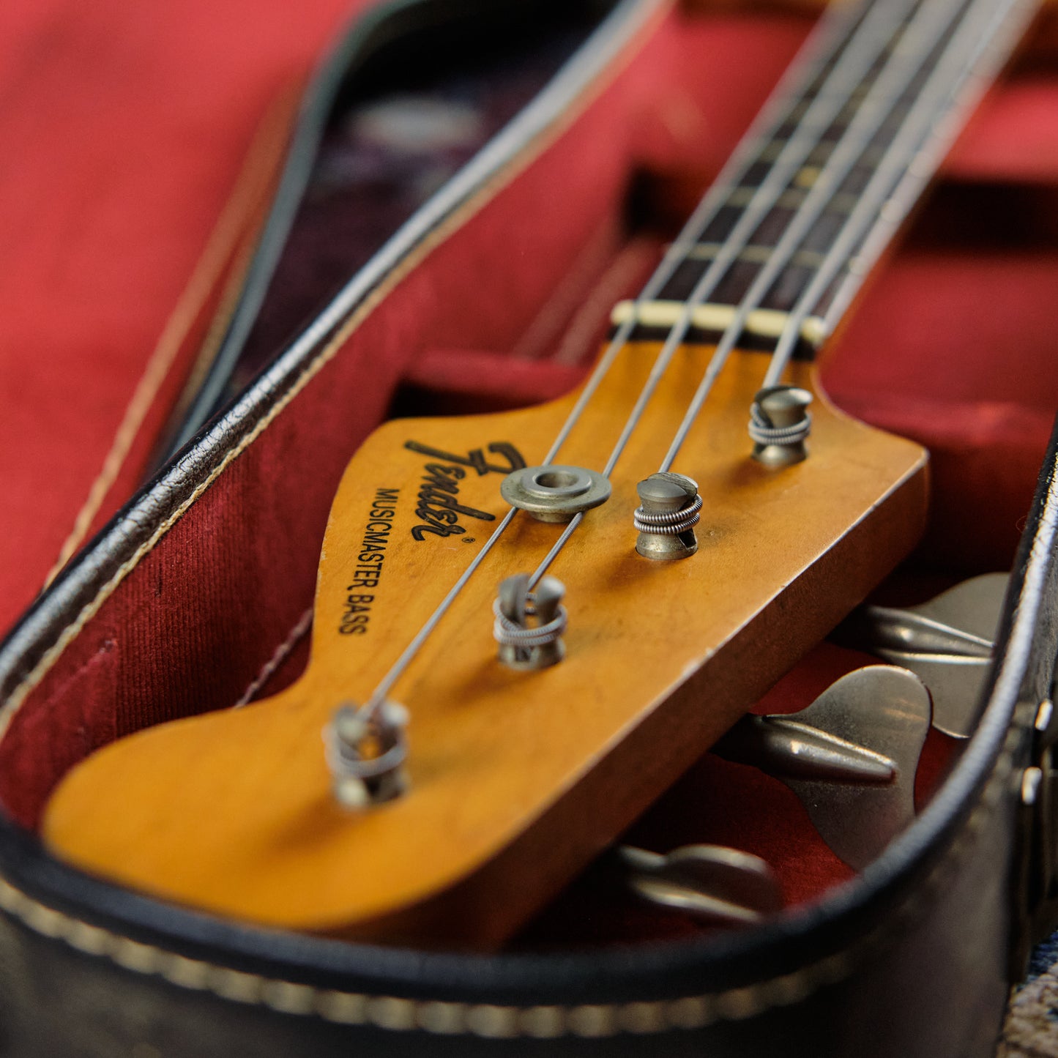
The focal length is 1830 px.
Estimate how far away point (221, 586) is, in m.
0.34
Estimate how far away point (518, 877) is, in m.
0.27
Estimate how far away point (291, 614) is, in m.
0.37
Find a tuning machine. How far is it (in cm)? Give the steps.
Pixel: (939, 643)
Endpoints: (848, 620), (989, 658)
Apparent size = √((989 − 848)² + (658 − 620)²) = 146 px
Physical size ≈ 2.7 cm
Distance = focal length × physical size / apparent size = 1830 × 2.7 / 146 = 33.8 cm
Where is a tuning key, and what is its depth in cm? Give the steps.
Pixel: (703, 881)
Endpoints: (621, 862), (782, 900)
Apparent size = √((782 − 621)² + (900 − 862)²) = 165 px
Physical size ≈ 2.5 cm
Distance = focal length × physical size / apparent size = 1830 × 2.5 / 165 = 27.7 cm
